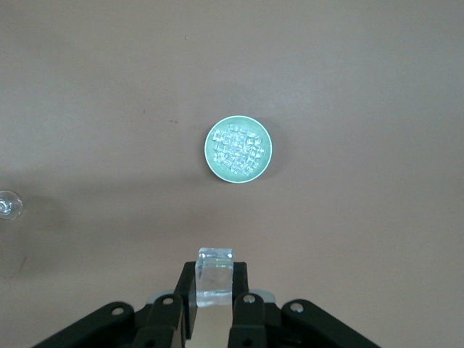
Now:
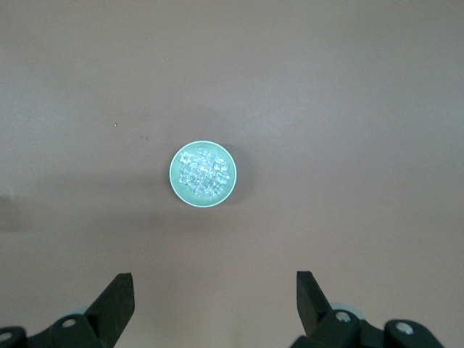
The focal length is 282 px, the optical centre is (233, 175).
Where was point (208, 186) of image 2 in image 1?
[243, 162]
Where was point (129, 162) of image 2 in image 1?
[161, 147]
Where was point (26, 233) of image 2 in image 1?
[71, 229]
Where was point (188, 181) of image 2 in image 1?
[224, 159]
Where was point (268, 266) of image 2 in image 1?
[310, 235]
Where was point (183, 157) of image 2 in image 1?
[215, 135]
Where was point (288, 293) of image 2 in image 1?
[333, 259]
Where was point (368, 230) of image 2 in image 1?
[408, 188]
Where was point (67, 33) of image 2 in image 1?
[85, 25]
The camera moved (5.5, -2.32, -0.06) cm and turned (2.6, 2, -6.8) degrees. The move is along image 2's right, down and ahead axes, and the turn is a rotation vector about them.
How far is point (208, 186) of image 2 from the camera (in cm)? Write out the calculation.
Same point in image 1: (243, 162)
Lens distortion: small
Corrected for the turn = (243, 162) rotated by (-2.6, -2, 6.8) degrees = (234, 175)
Shift in x = 234 − 208 = 26 px
Pixels from centre = 234 − 233 = 1 px
Depth = (focal length × move right − pixels from centre × move ahead) / shift = (282 × 5.5 − 1 × (-0.06)) / 26 = (1551 − (-0.06)) / 26 = 1551.06 / 26 = 59.7 cm
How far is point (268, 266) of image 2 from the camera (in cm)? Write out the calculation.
Same point in image 1: (310, 235)
Lens distortion: small
Corrected for the turn = (310, 235) rotated by (-2.6, -2, 6.8) degrees = (292, 256)
Shift in x = 292 − 268 = 24 px
Pixels from centre = 292 − 233 = 59 px
Depth = (focal length × move right − pixels from centre × move ahead) / shift = (282 × 5.5 − 59 × (-0.06)) / 24 = (1551 − (-3.54)) / 24 = 1554.54 / 24 = 64.8 cm
